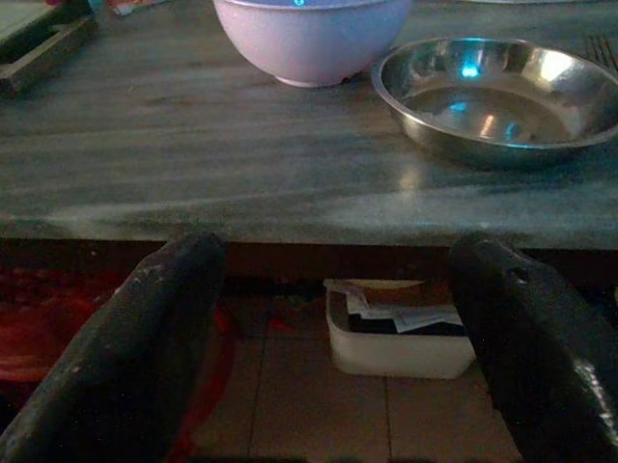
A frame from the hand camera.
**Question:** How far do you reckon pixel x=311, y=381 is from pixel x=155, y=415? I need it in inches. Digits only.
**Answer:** 32.7

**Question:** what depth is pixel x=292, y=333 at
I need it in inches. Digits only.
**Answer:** 35.8

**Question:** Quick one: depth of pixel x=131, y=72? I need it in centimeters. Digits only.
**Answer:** 31.0

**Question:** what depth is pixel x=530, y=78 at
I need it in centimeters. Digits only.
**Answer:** 25.5

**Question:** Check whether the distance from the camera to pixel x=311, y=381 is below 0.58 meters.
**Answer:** No.

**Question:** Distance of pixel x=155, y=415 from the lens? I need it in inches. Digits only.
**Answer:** 2.5

